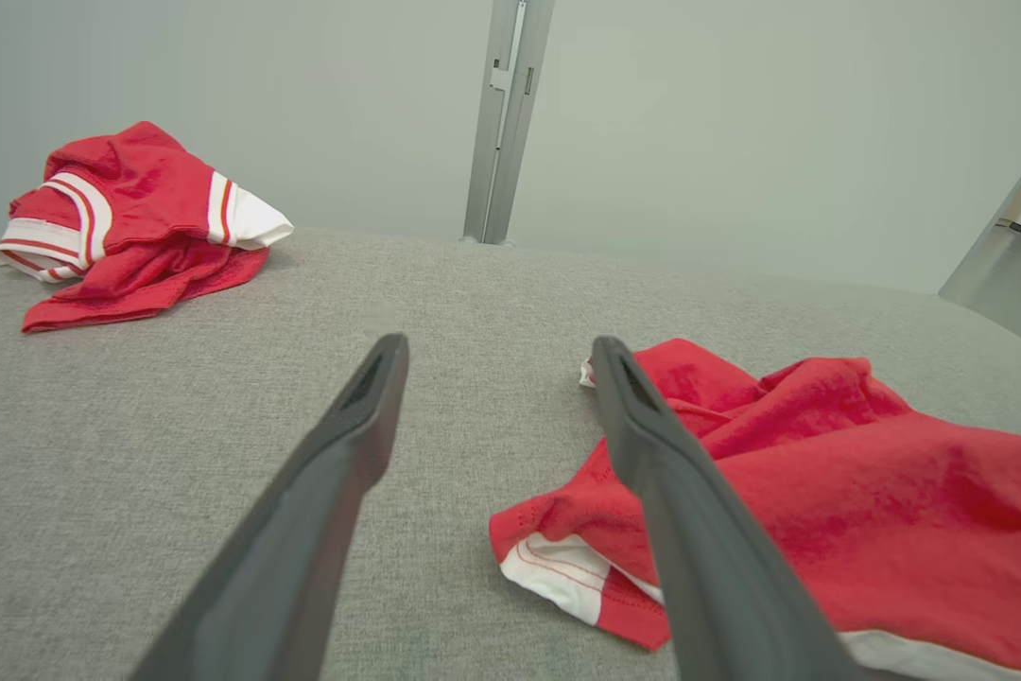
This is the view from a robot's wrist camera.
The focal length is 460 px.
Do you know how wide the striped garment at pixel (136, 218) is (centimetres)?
15.3 centimetres
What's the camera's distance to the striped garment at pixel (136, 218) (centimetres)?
29.4 centimetres
